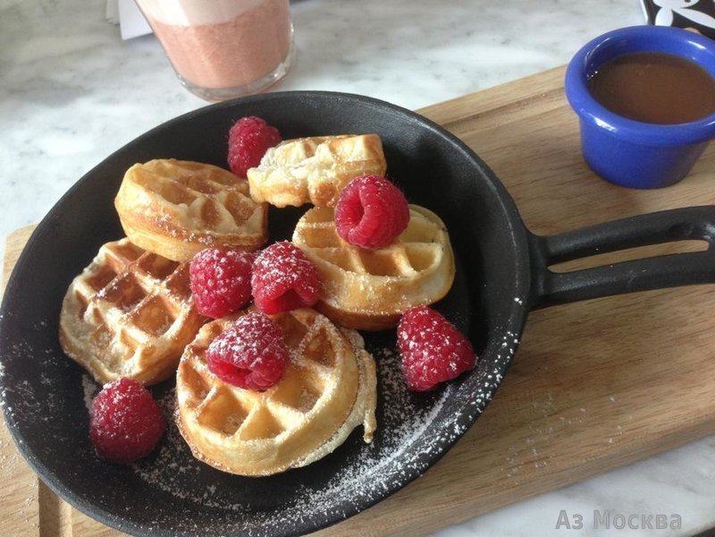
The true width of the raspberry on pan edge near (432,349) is 2.3cm.
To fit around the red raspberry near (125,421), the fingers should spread 2.2cm.
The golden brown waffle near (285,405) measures 5.8cm across.
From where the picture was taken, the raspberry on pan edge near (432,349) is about 27.9cm away.
